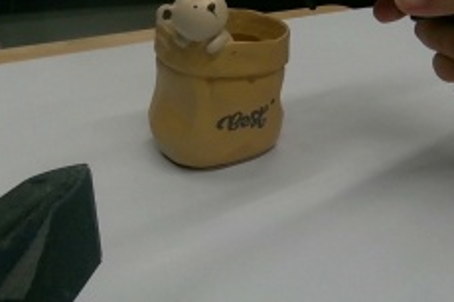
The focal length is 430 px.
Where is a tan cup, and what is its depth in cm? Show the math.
Position in the image: (216, 103)
Edges: (157, 83), (279, 93)
Size in the image = sqrt((279 - 157)^2 + (93 - 83)^2) = 122 px
Actual size ≈ 7.1 cm
Depth = focal length * actual size / size in the image = 430 * 7.1 / 122 = 25.0 cm
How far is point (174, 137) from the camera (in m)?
0.247
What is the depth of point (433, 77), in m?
0.427
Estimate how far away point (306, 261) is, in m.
0.203
